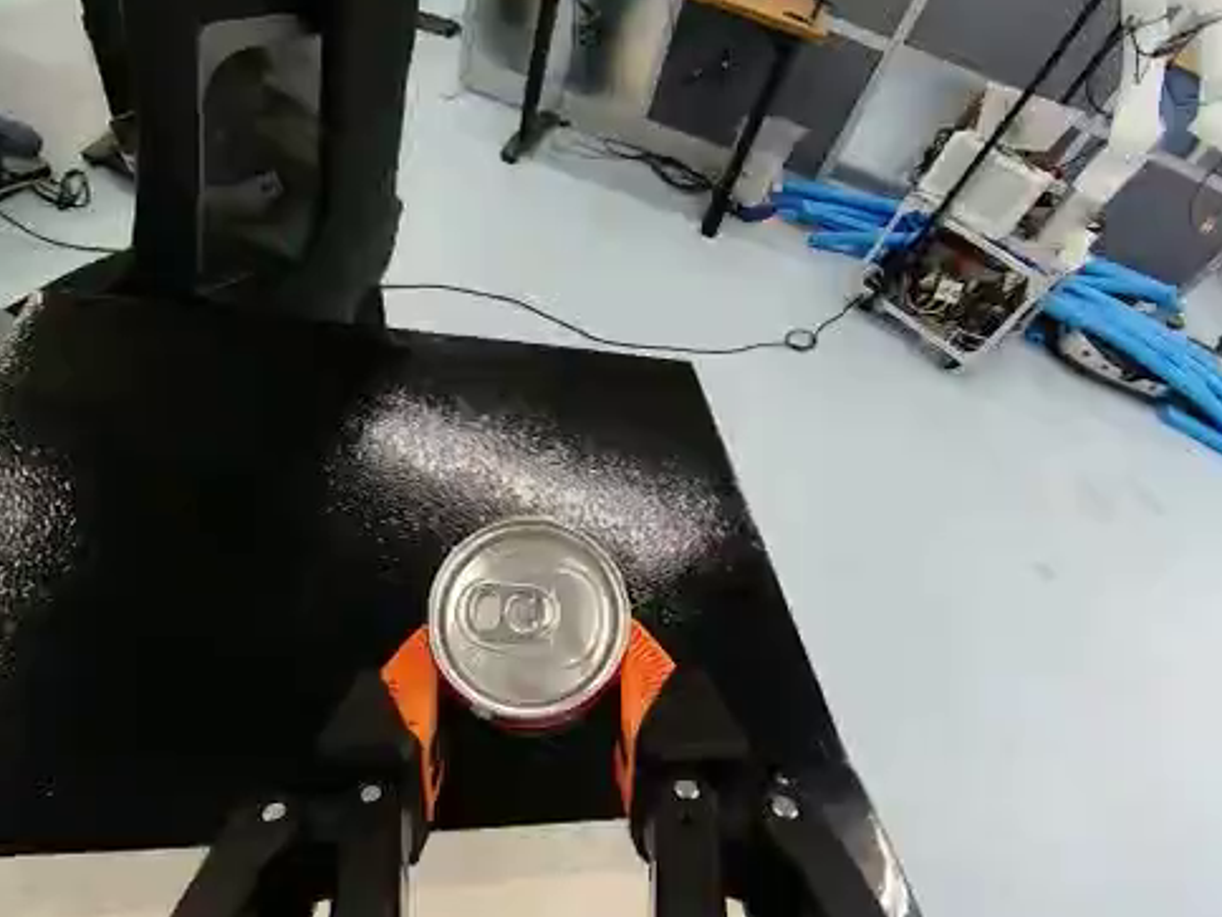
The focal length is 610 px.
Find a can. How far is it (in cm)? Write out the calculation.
Pixel: (531, 617)
Opposite edges: (456, 548), (599, 691)
Apparent size = sqrt((599 - 456)^2 + (691 - 548)^2) = 202 px
Actual size ≈ 5.8 cm
Depth = focal length * actual size / apparent size = 610 * 5.8 / 202 = 17.5 cm
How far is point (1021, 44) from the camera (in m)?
2.110
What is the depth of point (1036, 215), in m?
1.975
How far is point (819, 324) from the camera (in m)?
2.243
